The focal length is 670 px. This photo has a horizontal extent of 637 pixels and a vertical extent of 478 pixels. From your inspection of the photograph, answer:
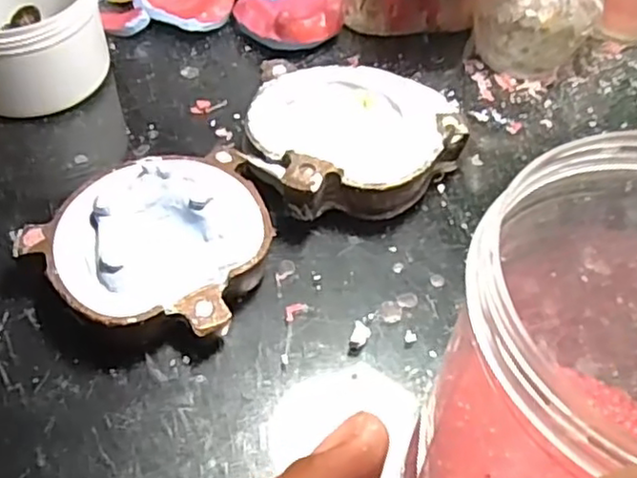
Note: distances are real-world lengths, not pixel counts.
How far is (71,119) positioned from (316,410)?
0.225m

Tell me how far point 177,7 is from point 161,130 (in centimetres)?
10.7

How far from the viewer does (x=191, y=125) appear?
38.6cm

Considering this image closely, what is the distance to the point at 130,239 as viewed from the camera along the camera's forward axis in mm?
302

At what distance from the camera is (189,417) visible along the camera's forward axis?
27.9 centimetres

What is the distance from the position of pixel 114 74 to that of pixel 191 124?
0.068 metres

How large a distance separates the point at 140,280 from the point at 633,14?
0.364 m

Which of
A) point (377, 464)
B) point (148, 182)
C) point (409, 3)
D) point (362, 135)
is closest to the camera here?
point (377, 464)

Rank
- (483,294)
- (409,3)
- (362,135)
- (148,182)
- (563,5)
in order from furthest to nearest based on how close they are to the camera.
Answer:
(409,3)
(563,5)
(362,135)
(148,182)
(483,294)

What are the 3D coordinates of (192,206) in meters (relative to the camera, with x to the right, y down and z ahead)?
(-0.059, -0.015, 0.309)

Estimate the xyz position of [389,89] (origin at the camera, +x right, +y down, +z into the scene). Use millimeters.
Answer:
(39, -83, 375)

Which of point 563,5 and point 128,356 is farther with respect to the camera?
point 563,5

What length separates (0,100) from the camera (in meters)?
0.366

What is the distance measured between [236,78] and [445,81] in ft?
0.430

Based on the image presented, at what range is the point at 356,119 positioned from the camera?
0.358 metres

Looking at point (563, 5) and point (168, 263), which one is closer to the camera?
point (168, 263)

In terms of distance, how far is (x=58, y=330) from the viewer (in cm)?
29.9

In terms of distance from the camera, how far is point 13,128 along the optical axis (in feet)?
1.226

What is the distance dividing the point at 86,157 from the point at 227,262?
0.125 m

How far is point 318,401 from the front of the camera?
289 mm

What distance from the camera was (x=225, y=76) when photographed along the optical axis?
41.4 centimetres

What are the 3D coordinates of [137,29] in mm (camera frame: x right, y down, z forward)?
(-116, -135, 425)

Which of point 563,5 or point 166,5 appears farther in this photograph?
point 166,5
